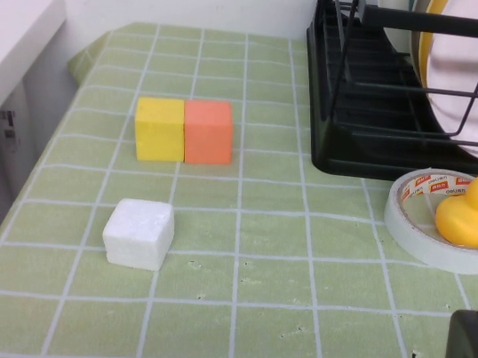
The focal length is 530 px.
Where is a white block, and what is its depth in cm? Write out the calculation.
Location: (138, 234)
Opposite edges: (104, 228), (172, 239)
Size in pixels = √((172 - 104)² + (239 - 228)²) = 69 px
Actual size ≈ 3.9 cm
Depth = focal length × actual size / size in pixels = 530 × 3.9 / 69 = 30.0 cm
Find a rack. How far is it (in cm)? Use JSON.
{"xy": [354, 135], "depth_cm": 37.9}
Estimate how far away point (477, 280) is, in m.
0.322
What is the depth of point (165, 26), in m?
0.581
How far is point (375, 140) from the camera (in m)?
0.382
